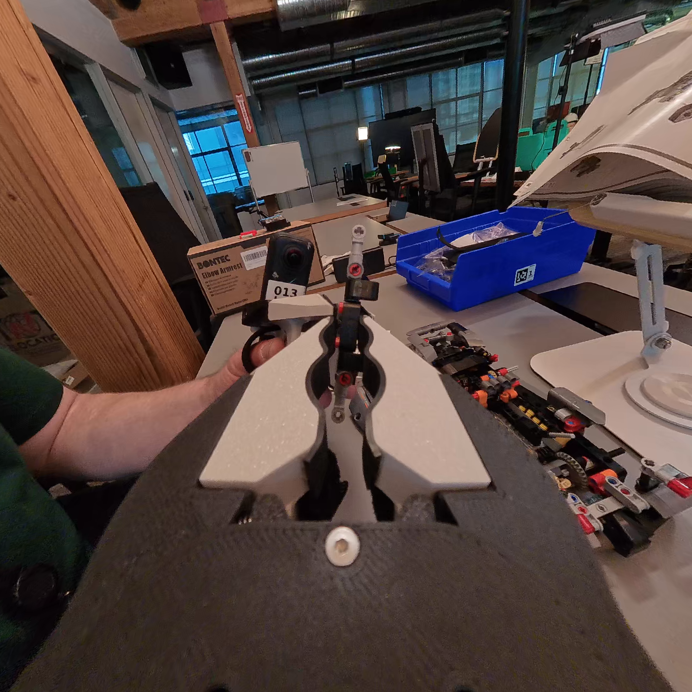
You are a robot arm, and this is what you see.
Input: Would you say the white stand at x=655, y=374 sits under 50 cm away from the camera?
Output: Yes
Input: Not the pixel distance, the real one: how far is the blue bin at x=494, y=262 from the spot at x=421, y=452?
Output: 48.1 cm
Input: which of the wooden post at x=75, y=224 and the long lego chassis at x=524, y=408 does the camera see from farther away
Output: The wooden post
